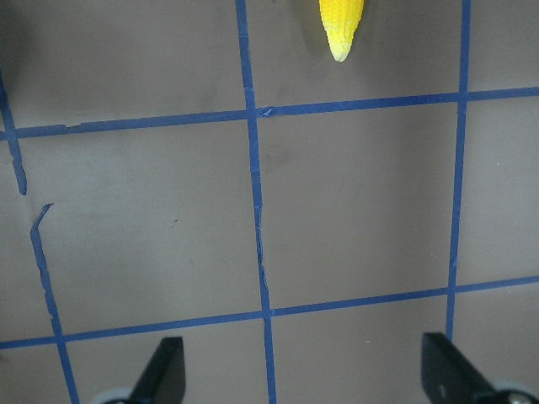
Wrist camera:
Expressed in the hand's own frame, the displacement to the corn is 5 cm to the right, 21 cm up and 23 cm forward.
